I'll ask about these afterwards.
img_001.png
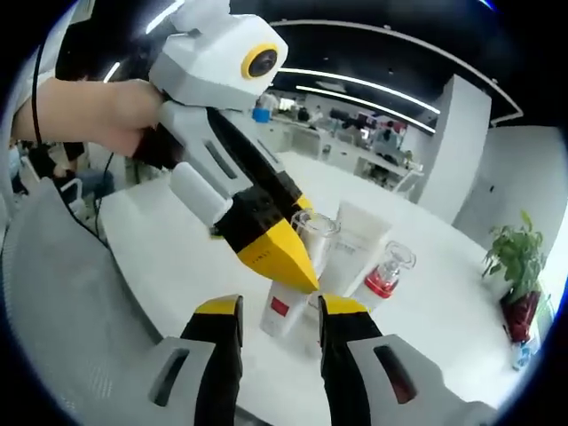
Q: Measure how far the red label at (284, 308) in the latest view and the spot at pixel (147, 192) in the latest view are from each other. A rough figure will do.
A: about 0.54 m
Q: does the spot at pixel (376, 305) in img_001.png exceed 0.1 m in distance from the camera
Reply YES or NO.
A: YES
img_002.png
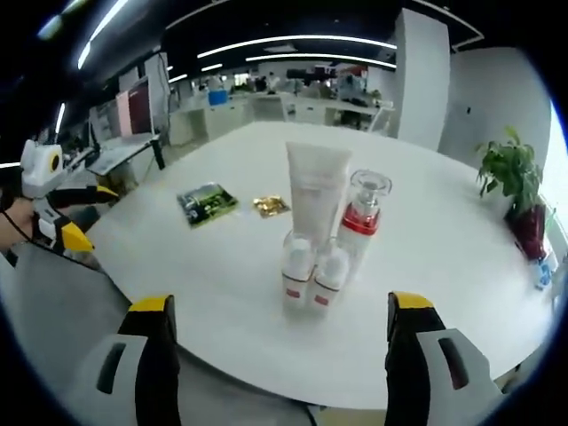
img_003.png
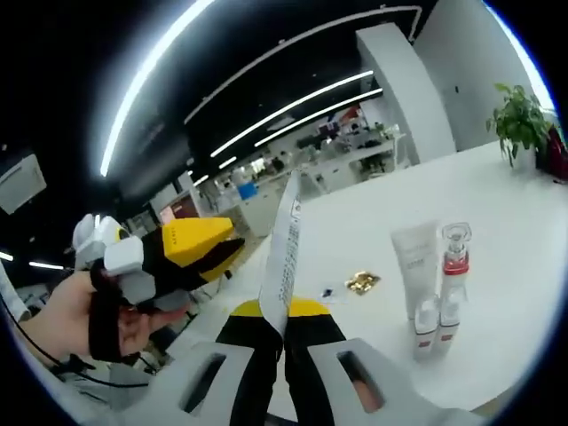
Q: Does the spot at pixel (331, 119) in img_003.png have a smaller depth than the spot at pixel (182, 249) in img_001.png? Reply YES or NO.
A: NO
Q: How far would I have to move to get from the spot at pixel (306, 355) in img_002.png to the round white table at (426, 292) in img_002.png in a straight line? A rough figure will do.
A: about 0.21 m
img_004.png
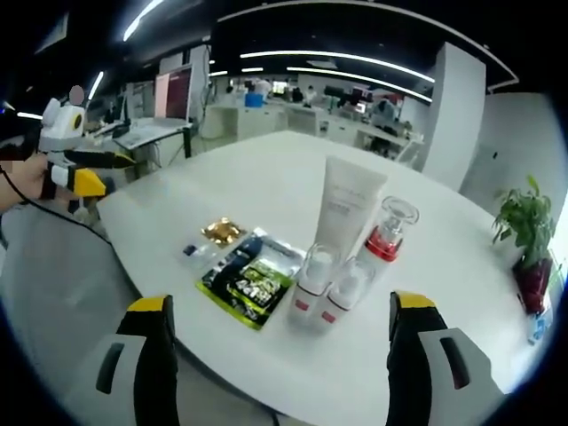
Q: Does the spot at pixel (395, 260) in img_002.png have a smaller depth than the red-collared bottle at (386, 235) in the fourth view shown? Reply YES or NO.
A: NO
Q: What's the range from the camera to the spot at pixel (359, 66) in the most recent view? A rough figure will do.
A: about 3.09 m
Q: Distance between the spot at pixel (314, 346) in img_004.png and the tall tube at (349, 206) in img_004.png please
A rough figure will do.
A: about 0.17 m
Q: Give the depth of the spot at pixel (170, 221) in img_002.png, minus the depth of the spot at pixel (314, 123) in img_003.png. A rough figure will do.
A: -3.94 m
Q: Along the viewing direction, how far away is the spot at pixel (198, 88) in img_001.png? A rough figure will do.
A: about 0.08 m
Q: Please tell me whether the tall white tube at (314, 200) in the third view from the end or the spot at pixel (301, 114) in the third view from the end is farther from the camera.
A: the spot at pixel (301, 114) in the third view from the end
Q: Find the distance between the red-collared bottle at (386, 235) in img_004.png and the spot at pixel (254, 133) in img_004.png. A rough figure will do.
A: about 2.89 m
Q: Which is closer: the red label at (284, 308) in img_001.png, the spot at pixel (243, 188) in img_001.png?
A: the spot at pixel (243, 188) in img_001.png
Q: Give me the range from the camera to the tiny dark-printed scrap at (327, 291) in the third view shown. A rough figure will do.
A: about 0.41 m
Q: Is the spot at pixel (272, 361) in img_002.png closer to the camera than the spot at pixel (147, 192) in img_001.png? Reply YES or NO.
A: YES
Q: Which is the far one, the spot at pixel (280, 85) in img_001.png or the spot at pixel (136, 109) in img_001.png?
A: the spot at pixel (280, 85) in img_001.png
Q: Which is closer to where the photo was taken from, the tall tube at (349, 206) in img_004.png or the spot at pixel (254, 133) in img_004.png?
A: the tall tube at (349, 206) in img_004.png
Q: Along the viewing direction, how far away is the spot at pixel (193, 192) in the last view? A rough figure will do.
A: about 0.45 m
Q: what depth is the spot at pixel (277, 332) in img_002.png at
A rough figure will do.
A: about 0.20 m
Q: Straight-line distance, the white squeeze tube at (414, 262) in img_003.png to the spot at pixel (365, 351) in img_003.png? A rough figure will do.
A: about 0.17 m
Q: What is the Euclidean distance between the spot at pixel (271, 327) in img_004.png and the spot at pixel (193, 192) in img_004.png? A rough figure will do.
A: about 0.38 m
